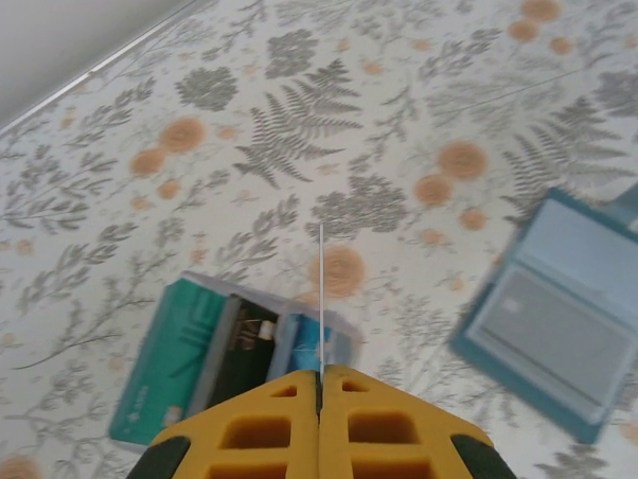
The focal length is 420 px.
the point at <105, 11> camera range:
0.447 meters.
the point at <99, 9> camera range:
0.441 meters.
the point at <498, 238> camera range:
0.328 meters.
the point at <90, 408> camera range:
0.287 meters.
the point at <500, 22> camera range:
0.426 meters.
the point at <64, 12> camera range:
0.419 meters.
